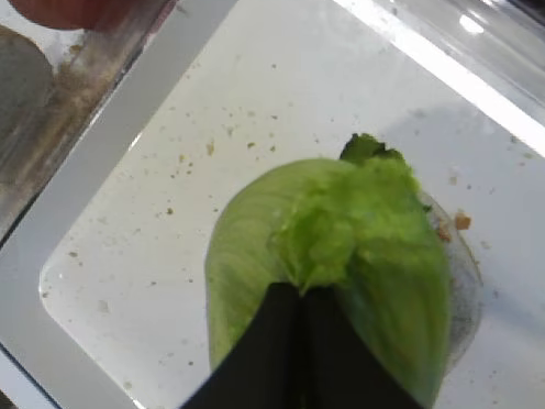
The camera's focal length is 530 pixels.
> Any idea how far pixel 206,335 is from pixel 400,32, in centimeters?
Around 15.4 cm.
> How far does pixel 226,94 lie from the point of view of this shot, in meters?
0.234 m from the camera.
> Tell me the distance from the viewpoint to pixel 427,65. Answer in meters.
That's 0.209 m.
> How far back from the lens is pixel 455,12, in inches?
Its depth is about 8.1 in.
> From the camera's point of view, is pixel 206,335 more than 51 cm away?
No.
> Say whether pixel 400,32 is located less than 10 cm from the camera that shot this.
No.
